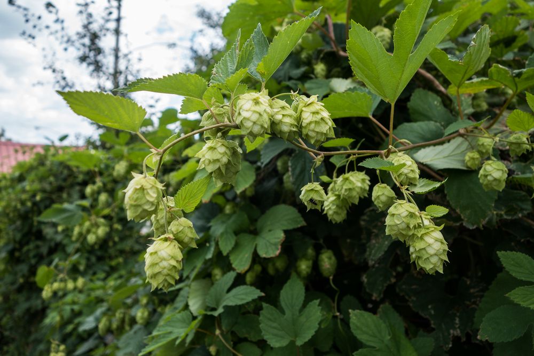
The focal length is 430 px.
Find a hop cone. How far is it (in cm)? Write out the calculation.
Location: (163, 262)
Endpoints: (159, 287), (166, 234)
Apparent size = √((166 − 159)² + (287 − 234)²) = 53 px
Real size ≈ 3.9 cm
Distance from the camera = focal length × real size ÷ apparent size = 430 × 3.9 ÷ 53 = 31.6 cm
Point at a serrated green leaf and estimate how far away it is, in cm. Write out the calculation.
Location: (171, 85)
Endpoints: (115, 89), (207, 85)
Apparent size = √((207 − 115)² + (89 − 85)²) = 92 px
Real size ≈ 6.8 cm
Distance from the camera = focal length × real size ÷ apparent size = 430 × 6.8 ÷ 92 = 31.8 cm
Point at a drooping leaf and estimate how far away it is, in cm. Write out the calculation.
Location: (106, 109)
Endpoints: (58, 93), (142, 120)
Apparent size = √((142 − 58)² + (120 − 93)²) = 88 px
Real size ≈ 6.5 cm
Distance from the camera = focal length × real size ÷ apparent size = 430 × 6.5 ÷ 88 = 31.8 cm
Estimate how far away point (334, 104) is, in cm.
40.8
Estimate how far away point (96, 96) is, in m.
0.303
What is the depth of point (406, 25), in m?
0.323
